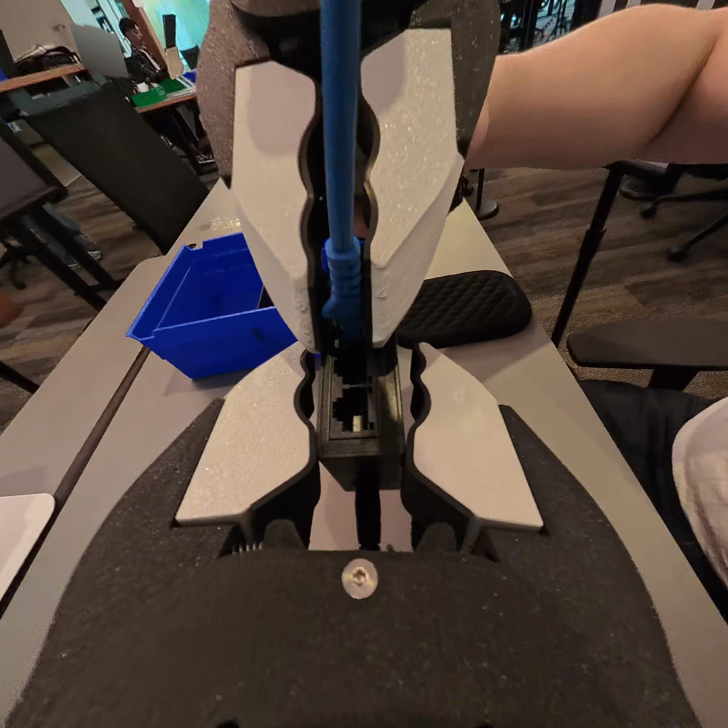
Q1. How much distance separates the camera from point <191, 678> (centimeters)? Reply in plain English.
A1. Point <191, 678> lies at roughly 3.9 cm from the camera.

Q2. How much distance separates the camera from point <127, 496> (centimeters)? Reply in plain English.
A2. Point <127, 496> lies at roughly 6.5 cm from the camera.

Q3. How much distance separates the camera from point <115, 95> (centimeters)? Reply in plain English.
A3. Point <115, 95> lies at roughly 104.3 cm from the camera.

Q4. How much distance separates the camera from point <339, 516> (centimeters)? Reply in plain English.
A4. Point <339, 516> lies at roughly 28.2 cm from the camera.

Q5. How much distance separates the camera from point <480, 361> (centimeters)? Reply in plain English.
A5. Point <480, 361> lies at roughly 36.7 cm from the camera.

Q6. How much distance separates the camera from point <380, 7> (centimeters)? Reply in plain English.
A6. Point <380, 7> lies at roughly 9.1 cm from the camera.

